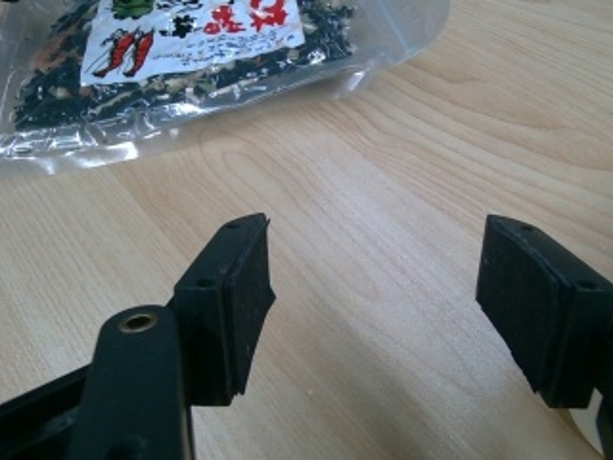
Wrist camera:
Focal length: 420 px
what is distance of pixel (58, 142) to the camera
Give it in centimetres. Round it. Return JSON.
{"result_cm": 21}
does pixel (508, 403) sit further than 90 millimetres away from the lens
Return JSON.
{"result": true}
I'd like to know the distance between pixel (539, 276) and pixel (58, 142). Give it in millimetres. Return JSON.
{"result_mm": 222}
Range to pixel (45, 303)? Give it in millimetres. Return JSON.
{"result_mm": 167}
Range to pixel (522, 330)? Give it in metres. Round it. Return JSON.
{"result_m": 0.08}
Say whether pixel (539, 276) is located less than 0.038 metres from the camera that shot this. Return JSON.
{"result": false}
